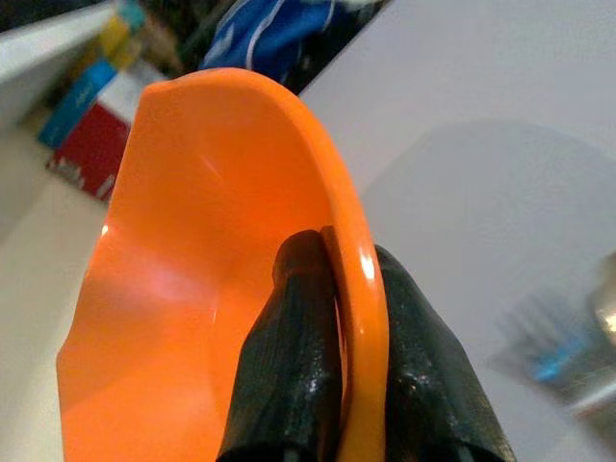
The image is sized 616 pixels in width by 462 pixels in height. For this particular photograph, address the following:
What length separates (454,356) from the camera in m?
0.061

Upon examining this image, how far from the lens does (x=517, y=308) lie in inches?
6.74

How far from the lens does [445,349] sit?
60mm

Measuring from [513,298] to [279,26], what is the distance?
0.541 m

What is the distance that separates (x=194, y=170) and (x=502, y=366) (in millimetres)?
146

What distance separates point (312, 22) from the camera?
0.587m

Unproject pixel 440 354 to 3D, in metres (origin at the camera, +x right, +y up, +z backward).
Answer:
(0.020, -0.019, -0.059)

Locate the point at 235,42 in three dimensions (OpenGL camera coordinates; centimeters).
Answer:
(-11.2, 28.8, -60.4)

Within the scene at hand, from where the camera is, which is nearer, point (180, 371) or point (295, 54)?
point (180, 371)

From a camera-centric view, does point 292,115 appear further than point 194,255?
No

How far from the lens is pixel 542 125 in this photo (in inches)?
8.86

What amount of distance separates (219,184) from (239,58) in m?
0.509

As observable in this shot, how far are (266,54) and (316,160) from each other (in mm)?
573

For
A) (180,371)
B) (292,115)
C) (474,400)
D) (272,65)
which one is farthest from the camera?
(272,65)

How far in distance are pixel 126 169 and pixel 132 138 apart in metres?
0.020

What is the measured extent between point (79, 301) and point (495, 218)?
21.4 centimetres

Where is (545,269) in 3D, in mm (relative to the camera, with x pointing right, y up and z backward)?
(106, -18, -174)

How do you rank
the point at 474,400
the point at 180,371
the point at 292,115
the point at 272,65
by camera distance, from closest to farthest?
the point at 474,400
the point at 292,115
the point at 180,371
the point at 272,65

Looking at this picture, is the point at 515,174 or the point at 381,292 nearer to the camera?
the point at 381,292

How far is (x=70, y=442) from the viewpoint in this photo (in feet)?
0.559

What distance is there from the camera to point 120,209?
0.562ft

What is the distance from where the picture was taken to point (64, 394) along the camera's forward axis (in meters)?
0.179

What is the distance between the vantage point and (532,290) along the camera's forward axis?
171 millimetres
